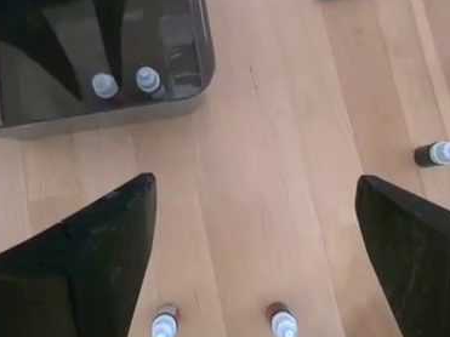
To get the white cap at column 284, row 321 over to the small white-capped bottle at column 443, row 152, would it have to go right or left in the image?
right
With the small white-capped bottle at column 443, row 152 as the reference, is the white cap at column 284, row 321 down or up on screen?
down
